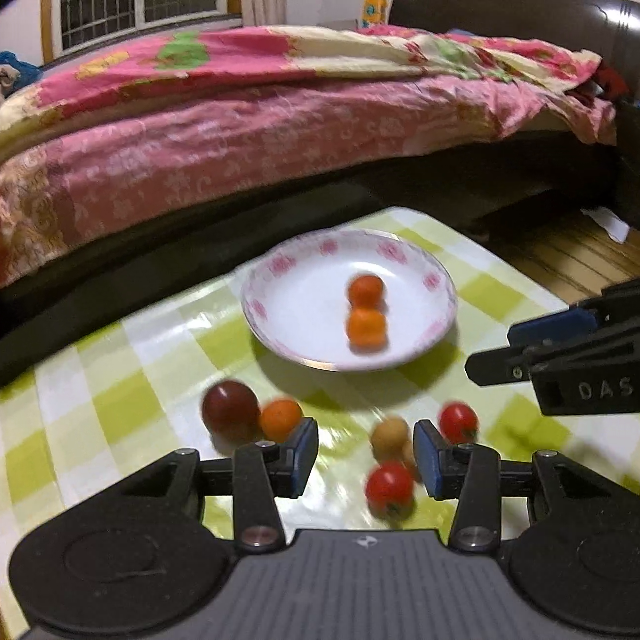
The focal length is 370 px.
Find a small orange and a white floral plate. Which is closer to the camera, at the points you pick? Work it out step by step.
Small orange: pixel (279, 416), depth ~ 23.0 cm
White floral plate: pixel (296, 307), depth ~ 32.4 cm
Comparison: 23.0 < 32.4
Closer: small orange
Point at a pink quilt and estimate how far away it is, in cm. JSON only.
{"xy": [107, 145], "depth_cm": 24.0}
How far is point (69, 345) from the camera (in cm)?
27.6
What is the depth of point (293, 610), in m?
0.042
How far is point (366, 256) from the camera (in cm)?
36.7
